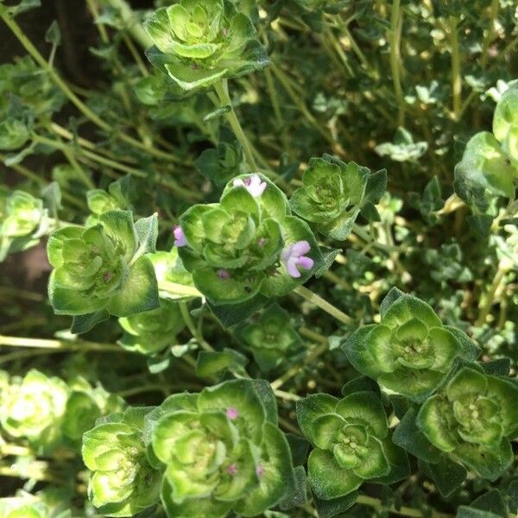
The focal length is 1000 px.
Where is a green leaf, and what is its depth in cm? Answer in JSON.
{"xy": [270, 474], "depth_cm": 14.5}
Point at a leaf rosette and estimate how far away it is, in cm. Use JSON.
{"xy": [221, 451], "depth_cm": 13.9}
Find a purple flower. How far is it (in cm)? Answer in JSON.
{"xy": [297, 258], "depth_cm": 15.1}
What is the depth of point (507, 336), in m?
0.20
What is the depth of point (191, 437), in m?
0.14
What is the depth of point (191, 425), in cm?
14.5
